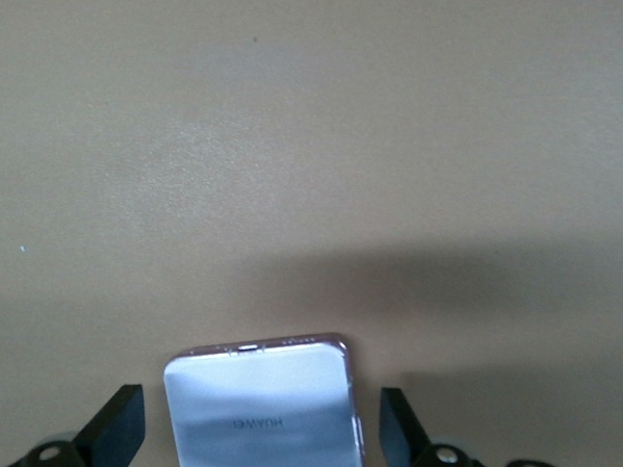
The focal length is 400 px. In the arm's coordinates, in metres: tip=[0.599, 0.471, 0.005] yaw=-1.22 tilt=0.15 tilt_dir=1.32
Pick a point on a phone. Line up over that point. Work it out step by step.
Phone: pixel (264, 415)
Where the gripper would land: (266, 397)
Offset right in the picture ≈ 0.000 m
Offset up in the picture ≈ -0.006 m
Picture right, in the arm's axes = (cos(yaw), sin(yaw)) = (cos(-1.22), sin(-1.22)) = (0.344, -0.939)
Picture up, in the arm's axes = (-sin(yaw), cos(yaw)) = (0.939, 0.344)
Move = offset right × picture right + offset up × picture up = 0.000 × (0.344, -0.939) + (-0.006) × (0.939, 0.344) = (-0.006, -0.002) m
Target = tip + move = (0.599, 0.471) + (-0.006, -0.002) = (0.593, 0.469) m
Distance to move = √((-0.006)² + (-0.002)²) = 0.006 m
Lined up to begin with (within 0.02 m)? 0.006 < 0.02, so yes
